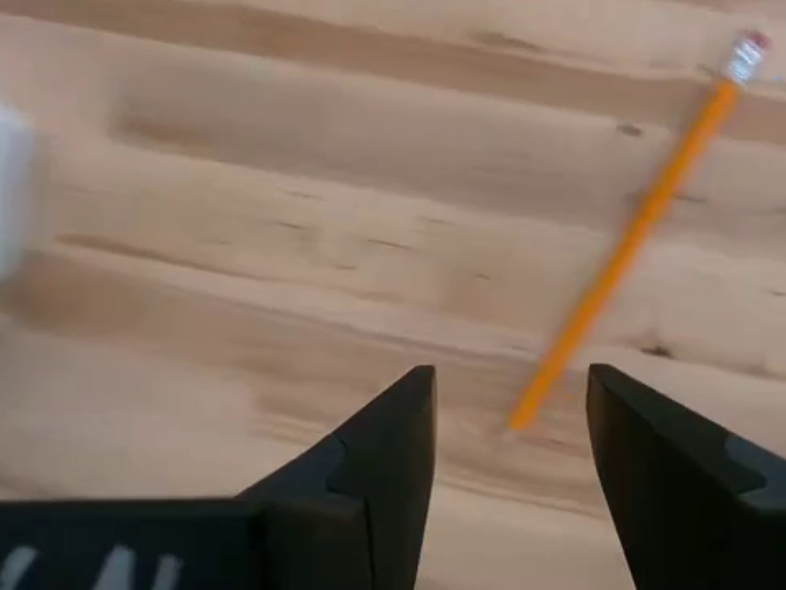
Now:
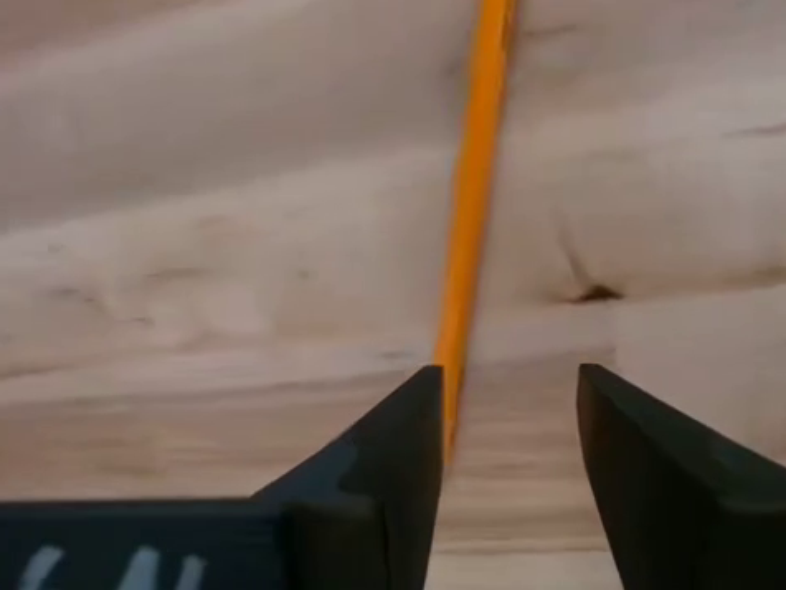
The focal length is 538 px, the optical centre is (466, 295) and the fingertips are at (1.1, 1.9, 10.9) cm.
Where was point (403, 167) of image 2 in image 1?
[573, 235]
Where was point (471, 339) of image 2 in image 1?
[571, 353]
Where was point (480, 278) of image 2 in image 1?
[594, 318]
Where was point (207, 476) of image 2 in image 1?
[335, 393]
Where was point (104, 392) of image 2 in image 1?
[287, 307]
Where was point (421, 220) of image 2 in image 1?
[572, 271]
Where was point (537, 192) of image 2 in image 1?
[648, 281]
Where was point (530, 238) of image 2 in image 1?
[633, 306]
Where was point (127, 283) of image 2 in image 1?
[348, 239]
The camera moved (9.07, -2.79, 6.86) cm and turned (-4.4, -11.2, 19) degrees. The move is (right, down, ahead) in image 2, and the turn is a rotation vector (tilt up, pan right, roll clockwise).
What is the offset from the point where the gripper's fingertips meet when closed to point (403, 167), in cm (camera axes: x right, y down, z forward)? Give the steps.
Match in image 1: (573, 235)
Lens distortion: small
Without the rotation = (573, 235) rotated by (4.4, 11.2, -19) degrees = (654, 137)
Parallax in x = 654 - 403 = 251 px
Pixels from centre = 654 - 466 = 188 px
Depth = (focal length * move right - pixels from centre * move ahead) / parallax = (538 * 9.07 - 188 * 6.86) / 251 = (4879.66 - 1289.68) / 251 = 3589.98 / 251 = 14.3 cm
Right of the camera = (x - centre x) * depth / focal length = (403 - 466) * 14.3 / 538 = -1.7 cm
Down from the camera = (y - centre y) * depth / focal length = (167 - 295) * 14.3 / 538 = -3.4 cm
Offset = (right, down, depth) - fingertips = (-1.7, -3.4, 14.3) - (1.1, 1.9, 10.9) = (-2.8, -5.3, 3.4) cm
Would closing now pinch that exact spot? no
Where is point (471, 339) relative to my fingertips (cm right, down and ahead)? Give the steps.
Match in image 1: (571, 353)
Lens distortion: small
Without the rotation = (571, 353) rotated by (4.4, 11.2, -19) degrees = (691, 257)
Parallax in x = 691 - 471 = 220 px
Pixels from centre = 691 - 466 = 225 px
Depth = (focal length * move right - pixels from centre * move ahead) / parallax = (538 * 9.07 - 225 * 6.86) / 220 = (4879.66 - 1543.5) / 220 = 3336.16 / 220 = 15.2 cm
Right of the camera = (x - centre x) * depth / focal length = (471 - 466) * 15.2 / 538 = 0.1 cm
Down from the camera = (y - centre y) * depth / focal length = (339 - 295) * 15.2 / 538 = 1.2 cm
Offset = (right, down, depth) - fingertips = (0.1, 1.2, 15.2) - (1.1, 1.9, 10.9) = (-1.0, -0.7, 4.3) cm
Would closing now pinch that exact spot? no
